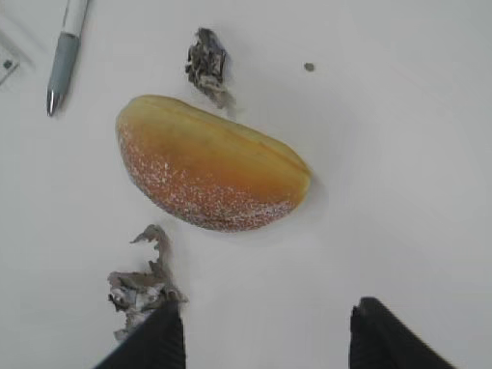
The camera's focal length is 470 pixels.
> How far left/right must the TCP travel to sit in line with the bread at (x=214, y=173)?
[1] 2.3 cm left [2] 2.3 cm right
[1]
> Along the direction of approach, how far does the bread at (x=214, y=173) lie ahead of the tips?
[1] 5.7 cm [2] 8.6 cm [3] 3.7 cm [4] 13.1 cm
[4]
